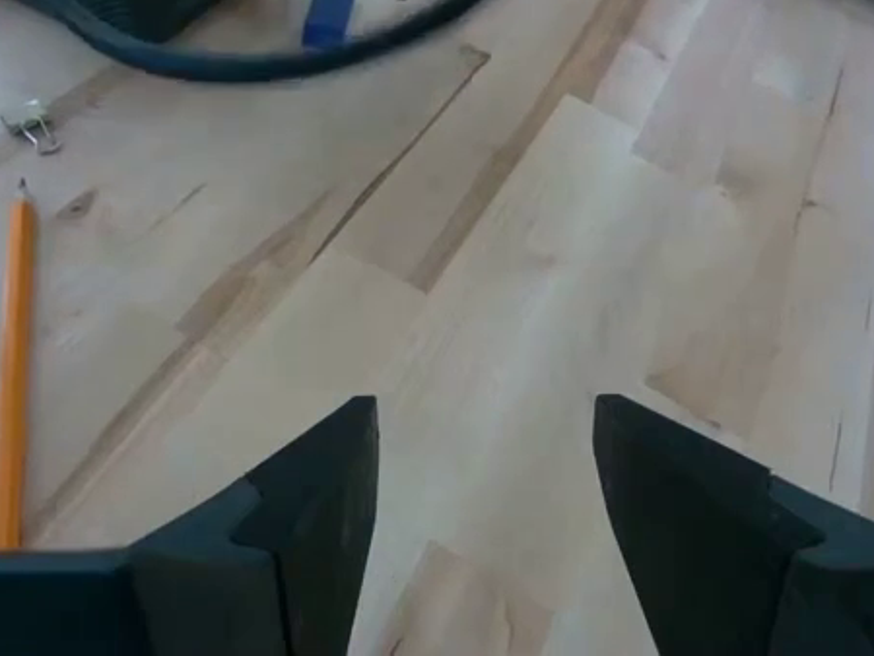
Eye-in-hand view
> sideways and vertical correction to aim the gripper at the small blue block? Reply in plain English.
Just 6.1 centimetres left and 9.5 centimetres up.
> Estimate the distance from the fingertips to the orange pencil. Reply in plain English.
17.2 centimetres from the fingertips.
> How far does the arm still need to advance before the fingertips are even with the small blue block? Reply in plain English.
Looks like 26.0 centimetres.
